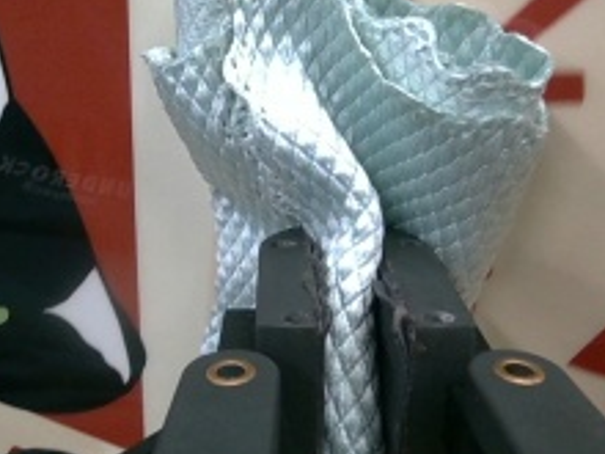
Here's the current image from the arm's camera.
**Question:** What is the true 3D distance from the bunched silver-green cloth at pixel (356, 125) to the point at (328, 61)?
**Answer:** 10 millimetres

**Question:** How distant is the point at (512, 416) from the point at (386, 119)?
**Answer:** 43 millimetres

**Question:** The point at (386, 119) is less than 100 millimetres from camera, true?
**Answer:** Yes

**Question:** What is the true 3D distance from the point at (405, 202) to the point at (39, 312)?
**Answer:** 106 millimetres

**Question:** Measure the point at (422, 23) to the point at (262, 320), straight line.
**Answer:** 43 millimetres

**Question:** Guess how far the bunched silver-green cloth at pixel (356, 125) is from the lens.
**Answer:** 88 millimetres

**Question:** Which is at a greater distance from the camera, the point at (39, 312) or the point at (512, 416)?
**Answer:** The point at (39, 312)

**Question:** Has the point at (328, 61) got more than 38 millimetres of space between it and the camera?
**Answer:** Yes

